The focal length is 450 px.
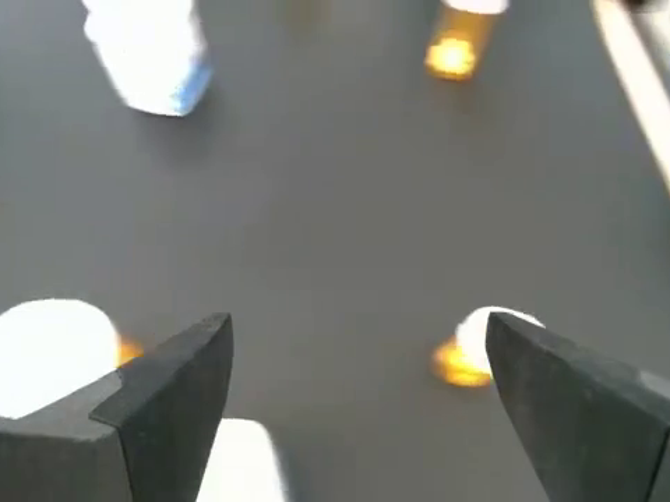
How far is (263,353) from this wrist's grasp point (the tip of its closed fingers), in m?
0.140

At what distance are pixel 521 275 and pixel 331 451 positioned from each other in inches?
5.69

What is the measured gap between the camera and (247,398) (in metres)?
0.229

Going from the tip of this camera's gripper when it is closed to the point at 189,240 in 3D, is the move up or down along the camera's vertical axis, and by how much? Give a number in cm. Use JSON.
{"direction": "up", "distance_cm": 2.6}

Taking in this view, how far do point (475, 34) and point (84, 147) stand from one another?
0.261 metres

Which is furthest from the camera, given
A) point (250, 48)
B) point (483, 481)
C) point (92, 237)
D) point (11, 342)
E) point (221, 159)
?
point (250, 48)

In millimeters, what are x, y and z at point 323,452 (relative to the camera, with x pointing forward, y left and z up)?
(220, 6, -99)

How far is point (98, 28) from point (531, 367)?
10.59 inches

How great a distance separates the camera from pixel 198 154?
286 mm

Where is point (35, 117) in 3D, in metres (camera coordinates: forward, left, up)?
(0.291, 0.199, 0.089)

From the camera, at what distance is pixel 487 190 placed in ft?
0.941

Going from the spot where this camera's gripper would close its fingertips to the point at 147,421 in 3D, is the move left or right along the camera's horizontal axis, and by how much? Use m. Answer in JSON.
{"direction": "left", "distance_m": 0.033}

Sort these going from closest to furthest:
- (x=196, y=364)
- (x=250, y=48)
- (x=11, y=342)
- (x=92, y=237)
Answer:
(x=196, y=364) → (x=11, y=342) → (x=92, y=237) → (x=250, y=48)

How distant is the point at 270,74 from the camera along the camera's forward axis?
1.033 ft

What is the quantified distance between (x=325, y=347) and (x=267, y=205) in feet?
0.305

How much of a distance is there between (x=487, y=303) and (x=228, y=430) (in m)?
0.155

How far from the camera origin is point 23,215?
0.262 metres

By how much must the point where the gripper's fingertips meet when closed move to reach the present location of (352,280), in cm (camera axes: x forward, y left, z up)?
(14.8, -0.4, 0.3)

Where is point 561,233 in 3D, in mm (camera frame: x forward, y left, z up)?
(277, -136, 10)

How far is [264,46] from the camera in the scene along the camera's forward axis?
32.5 centimetres

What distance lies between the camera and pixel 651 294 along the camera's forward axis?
264mm

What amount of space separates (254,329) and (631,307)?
0.695ft

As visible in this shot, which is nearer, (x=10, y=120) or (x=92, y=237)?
(x=92, y=237)

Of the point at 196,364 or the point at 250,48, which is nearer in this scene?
the point at 196,364

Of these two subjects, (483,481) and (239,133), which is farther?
(239,133)

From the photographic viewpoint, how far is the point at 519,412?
0.091 meters

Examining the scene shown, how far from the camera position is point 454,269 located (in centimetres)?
26.4
